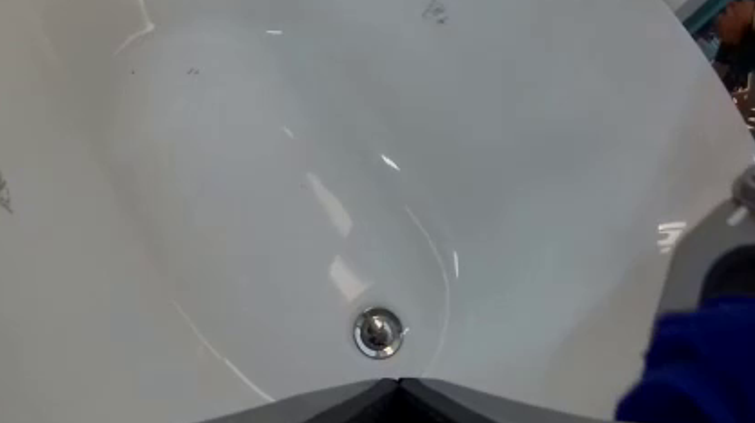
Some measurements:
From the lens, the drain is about 13.7 inches away.
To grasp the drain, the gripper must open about 2.5 inches.
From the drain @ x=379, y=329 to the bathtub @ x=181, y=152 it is 15.3 inches.
